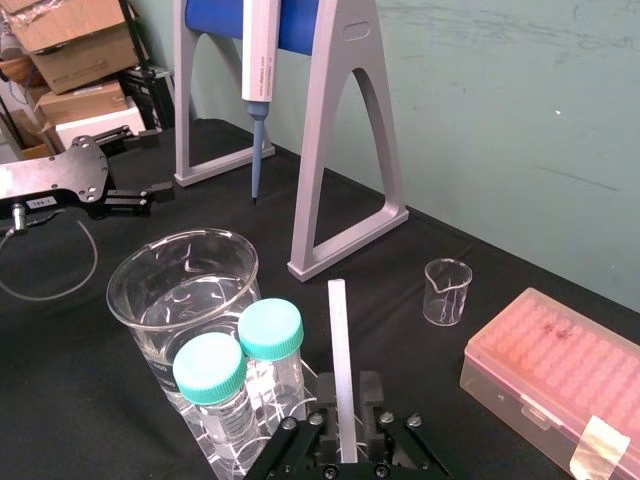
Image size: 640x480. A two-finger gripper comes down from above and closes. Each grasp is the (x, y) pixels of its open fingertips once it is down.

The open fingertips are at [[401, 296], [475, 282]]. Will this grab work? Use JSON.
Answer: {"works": true}

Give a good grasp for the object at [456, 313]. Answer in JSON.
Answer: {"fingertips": [[410, 291], [478, 305]]}

